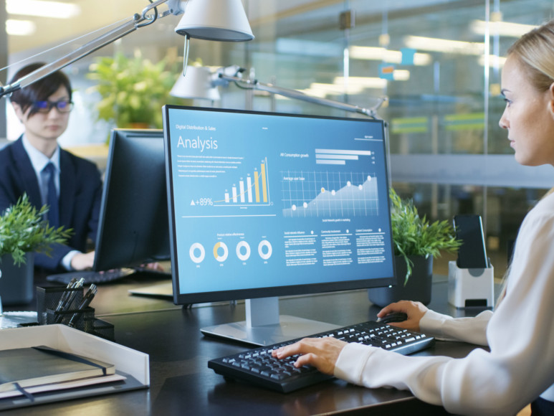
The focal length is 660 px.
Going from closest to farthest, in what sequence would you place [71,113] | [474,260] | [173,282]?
1. [173,282]
2. [474,260]
3. [71,113]

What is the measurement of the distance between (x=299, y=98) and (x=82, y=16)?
6.73 ft

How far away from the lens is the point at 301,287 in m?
1.42

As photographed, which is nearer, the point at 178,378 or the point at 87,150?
the point at 178,378

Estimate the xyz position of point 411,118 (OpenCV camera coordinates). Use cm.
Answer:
(100, -66, 492)

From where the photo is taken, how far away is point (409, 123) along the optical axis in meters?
4.92

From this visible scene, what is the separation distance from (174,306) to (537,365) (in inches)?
43.7

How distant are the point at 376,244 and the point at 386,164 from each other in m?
0.20

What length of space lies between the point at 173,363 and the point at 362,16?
3.97 metres

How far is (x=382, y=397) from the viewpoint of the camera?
1031 millimetres

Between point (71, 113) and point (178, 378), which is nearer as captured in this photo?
point (178, 378)

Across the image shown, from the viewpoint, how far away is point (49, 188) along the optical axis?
9.73ft

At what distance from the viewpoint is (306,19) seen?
4.53 metres

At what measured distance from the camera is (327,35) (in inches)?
178

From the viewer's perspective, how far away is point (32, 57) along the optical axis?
66.2 inches

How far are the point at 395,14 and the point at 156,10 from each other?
366 centimetres

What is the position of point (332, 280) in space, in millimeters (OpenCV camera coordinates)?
(122, 159, 1462)

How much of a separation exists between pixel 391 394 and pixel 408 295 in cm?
75

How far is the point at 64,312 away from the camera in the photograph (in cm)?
130

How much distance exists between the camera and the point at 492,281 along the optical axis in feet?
5.91

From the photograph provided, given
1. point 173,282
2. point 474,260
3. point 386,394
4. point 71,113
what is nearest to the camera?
point 386,394

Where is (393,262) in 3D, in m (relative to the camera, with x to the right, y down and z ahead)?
(0.28, 0.13, 1.57)

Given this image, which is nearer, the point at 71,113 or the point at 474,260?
the point at 474,260
